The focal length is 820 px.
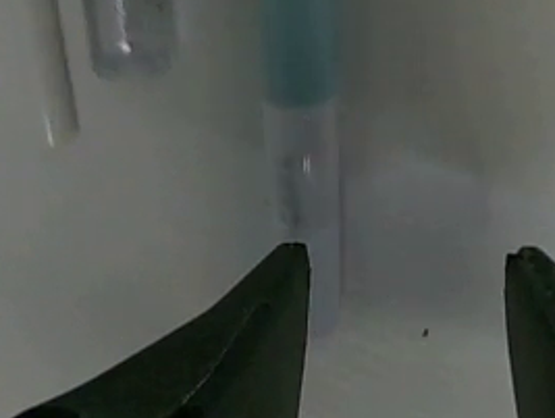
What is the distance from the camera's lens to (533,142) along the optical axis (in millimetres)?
152

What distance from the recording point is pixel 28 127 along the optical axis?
0.18 meters

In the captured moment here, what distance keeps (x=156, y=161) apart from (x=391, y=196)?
0.05m

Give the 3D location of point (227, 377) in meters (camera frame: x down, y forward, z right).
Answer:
(0.018, 0.090, -0.005)

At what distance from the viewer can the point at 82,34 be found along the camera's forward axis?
0.17m

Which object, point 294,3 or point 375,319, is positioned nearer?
point 294,3

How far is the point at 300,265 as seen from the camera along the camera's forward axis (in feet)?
0.46

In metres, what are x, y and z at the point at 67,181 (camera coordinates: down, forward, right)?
(-0.006, 0.185, -0.044)

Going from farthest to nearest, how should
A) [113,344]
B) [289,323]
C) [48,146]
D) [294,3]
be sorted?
[113,344] > [48,146] > [294,3] > [289,323]

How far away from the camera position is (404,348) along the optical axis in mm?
187

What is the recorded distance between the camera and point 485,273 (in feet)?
0.56

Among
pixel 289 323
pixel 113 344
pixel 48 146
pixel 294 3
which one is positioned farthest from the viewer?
pixel 113 344

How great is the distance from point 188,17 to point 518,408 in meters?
0.09

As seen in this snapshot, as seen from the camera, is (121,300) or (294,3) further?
(121,300)

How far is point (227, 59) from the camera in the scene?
0.16m

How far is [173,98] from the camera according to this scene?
167mm

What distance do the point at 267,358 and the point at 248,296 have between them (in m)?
0.01

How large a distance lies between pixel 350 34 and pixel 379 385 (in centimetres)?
8.7

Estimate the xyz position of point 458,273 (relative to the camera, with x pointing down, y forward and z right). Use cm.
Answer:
(1.4, 17.3, 3.8)

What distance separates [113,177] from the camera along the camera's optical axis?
18.1cm

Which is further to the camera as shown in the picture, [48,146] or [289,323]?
[48,146]

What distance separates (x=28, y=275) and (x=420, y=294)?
9.1cm

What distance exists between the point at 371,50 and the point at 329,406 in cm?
9.2
